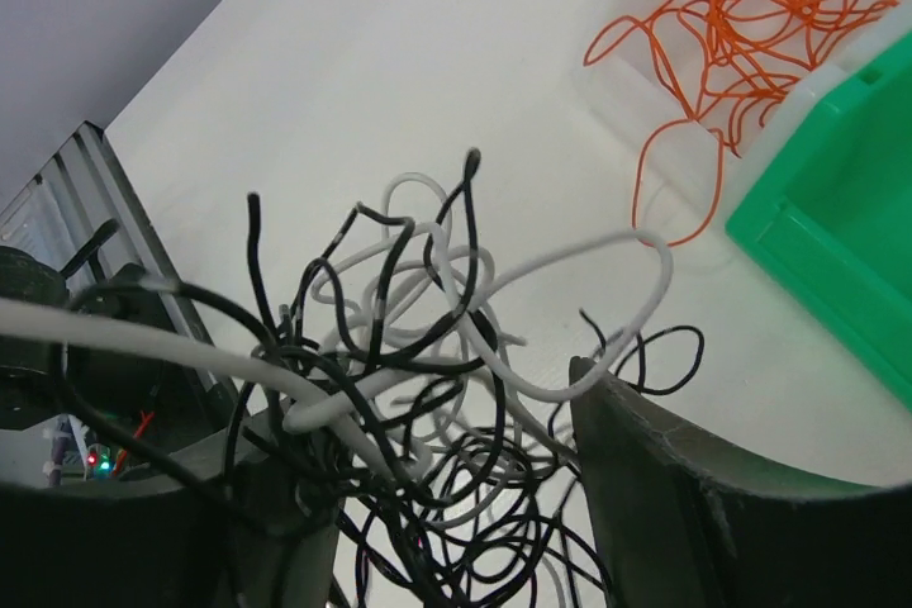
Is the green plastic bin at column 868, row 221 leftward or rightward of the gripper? right
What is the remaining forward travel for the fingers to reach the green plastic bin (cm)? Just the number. 10.3
